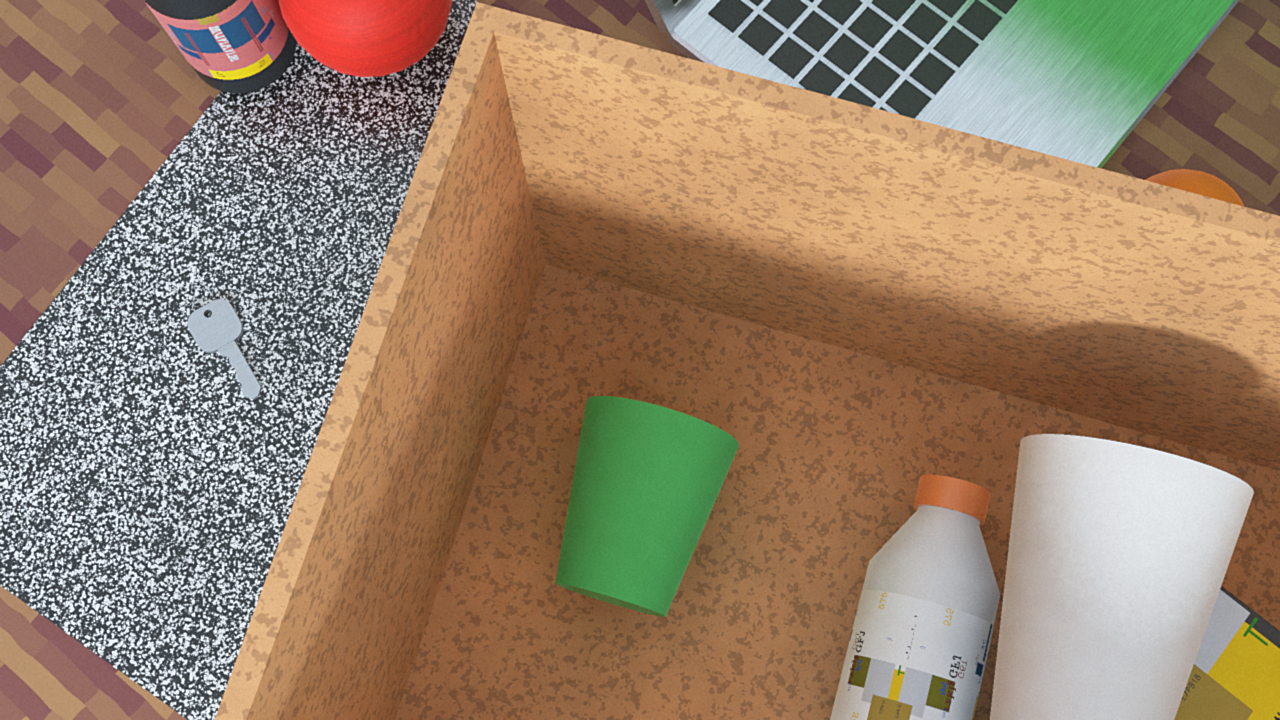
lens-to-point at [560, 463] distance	566 mm
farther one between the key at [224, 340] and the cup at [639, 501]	the key
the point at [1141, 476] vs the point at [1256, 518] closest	the point at [1141, 476]
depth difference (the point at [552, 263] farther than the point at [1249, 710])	117 mm
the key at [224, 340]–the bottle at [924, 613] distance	335 mm
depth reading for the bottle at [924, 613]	496 mm
